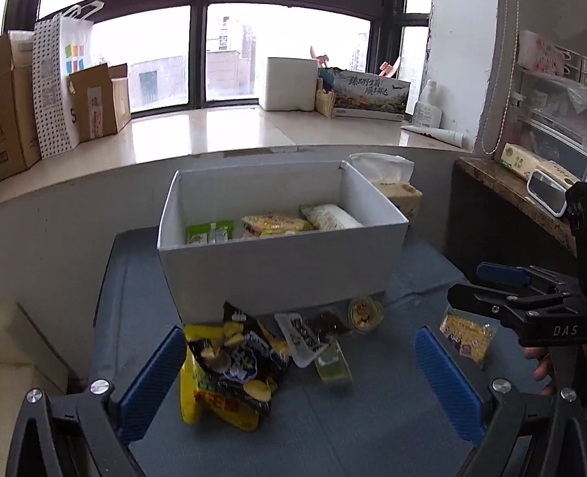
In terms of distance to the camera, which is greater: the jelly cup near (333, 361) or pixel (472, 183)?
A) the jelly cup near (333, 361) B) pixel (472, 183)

B

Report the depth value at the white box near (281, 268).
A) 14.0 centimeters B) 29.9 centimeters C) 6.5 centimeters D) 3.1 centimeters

B

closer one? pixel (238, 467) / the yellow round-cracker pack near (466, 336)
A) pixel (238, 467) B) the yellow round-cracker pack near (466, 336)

A

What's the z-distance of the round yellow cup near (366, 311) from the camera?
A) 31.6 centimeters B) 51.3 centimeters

A

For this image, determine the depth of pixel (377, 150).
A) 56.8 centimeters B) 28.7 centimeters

A

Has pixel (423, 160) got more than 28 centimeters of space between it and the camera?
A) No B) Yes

B

